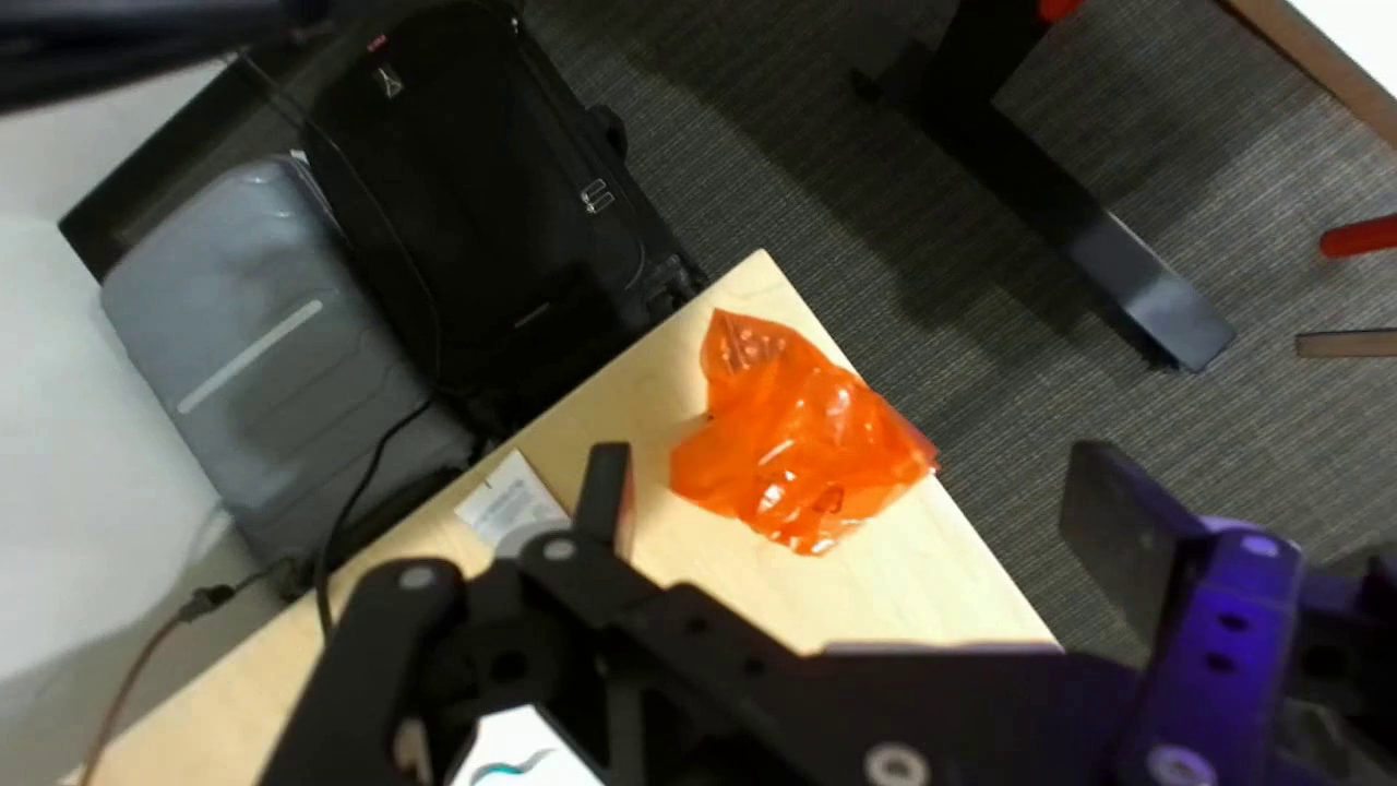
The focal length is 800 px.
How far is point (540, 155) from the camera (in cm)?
98.3
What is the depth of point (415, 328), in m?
1.02
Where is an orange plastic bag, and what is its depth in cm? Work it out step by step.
Position in the image: (802, 437)
Endpoints: (706, 398), (901, 493)
Span in pixels = sqrt((901 - 706)^2 + (493 - 398)^2) = 217 px
Physical span ≈ 11.8 cm
Distance = focal length * physical span / span in pixels = 800 * 11.8 / 217 = 43.5 cm
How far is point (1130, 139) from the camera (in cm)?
114.1
